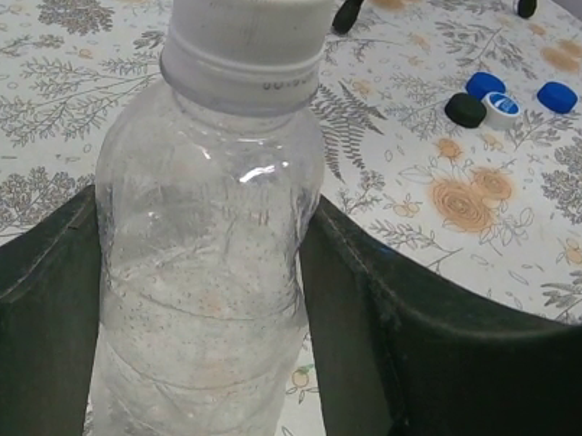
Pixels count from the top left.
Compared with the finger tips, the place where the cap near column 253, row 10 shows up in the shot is higher.
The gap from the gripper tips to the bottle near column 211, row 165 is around 3.8 cm.
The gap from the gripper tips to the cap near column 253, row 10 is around 6.8 cm.
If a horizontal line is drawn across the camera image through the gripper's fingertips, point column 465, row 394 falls below it.
